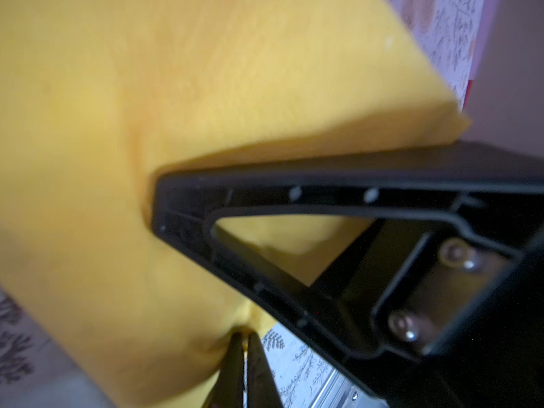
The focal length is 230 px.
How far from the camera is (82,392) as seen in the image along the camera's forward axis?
5.7 cm

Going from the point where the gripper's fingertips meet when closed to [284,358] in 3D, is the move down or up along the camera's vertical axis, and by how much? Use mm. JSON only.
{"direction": "down", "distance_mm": 35}

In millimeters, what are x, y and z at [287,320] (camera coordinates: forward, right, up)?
(62, 4, -30)

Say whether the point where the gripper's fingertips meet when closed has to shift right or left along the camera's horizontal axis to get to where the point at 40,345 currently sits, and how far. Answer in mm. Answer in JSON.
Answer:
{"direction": "left", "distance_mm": 45}

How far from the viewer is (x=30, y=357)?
0.047 meters

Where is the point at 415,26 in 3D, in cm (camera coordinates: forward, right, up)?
(18.6, 10.4, 12.1)

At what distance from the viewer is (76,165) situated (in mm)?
45

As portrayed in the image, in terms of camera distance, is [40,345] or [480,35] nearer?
[40,345]

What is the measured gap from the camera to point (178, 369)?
7.2cm

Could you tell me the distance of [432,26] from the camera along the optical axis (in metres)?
0.212

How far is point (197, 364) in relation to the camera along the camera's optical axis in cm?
7.6

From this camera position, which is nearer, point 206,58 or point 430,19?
point 206,58

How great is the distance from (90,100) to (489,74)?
0.566 metres

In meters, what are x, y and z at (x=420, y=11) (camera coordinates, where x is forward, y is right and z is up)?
(0.186, 0.107, 0.131)

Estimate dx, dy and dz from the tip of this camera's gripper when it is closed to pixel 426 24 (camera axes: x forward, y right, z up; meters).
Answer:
(0.109, 0.131, 0.186)

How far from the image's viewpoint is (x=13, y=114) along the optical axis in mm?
38

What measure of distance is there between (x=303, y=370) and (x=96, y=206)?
173mm

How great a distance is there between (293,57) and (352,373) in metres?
0.075

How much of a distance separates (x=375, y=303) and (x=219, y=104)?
2.36 inches

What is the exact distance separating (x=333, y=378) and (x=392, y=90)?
0.783 ft

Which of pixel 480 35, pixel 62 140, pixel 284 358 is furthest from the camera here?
pixel 480 35

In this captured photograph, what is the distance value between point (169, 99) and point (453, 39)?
0.338 meters

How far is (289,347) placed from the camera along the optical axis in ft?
0.462

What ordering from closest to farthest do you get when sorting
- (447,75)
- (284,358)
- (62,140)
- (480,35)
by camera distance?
(62,140), (284,358), (447,75), (480,35)

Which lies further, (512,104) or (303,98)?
(512,104)

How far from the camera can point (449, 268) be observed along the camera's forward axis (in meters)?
0.055

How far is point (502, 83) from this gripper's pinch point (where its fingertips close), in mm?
548
